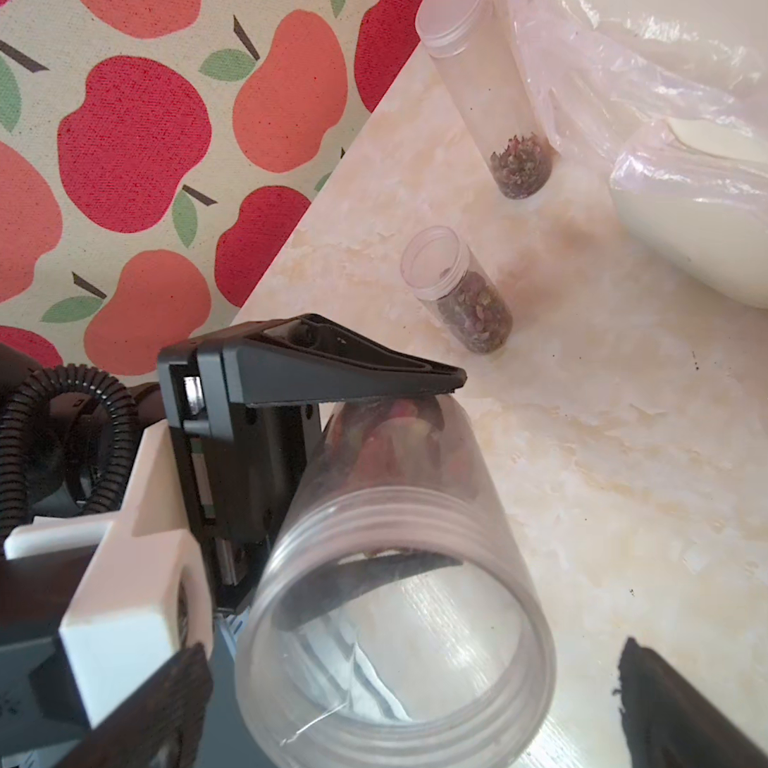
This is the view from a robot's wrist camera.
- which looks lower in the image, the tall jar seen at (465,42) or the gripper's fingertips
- the gripper's fingertips
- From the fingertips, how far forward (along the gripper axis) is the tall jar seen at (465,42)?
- 353 millimeters
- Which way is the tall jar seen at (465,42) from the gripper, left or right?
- right
